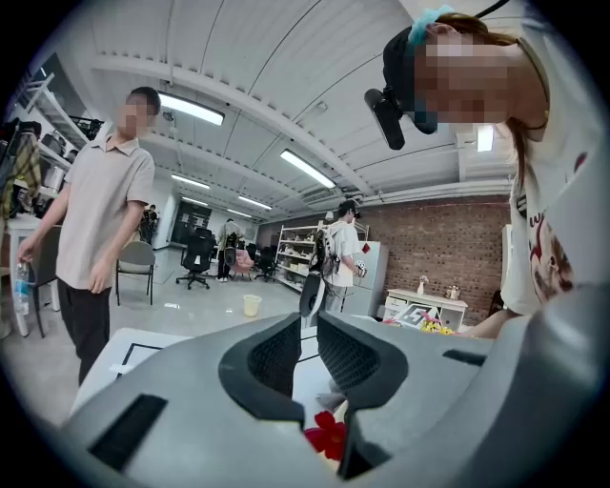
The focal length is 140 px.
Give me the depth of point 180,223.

4.55 meters

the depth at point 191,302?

1.75 meters

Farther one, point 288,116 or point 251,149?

point 251,149

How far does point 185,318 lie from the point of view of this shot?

1.33 meters

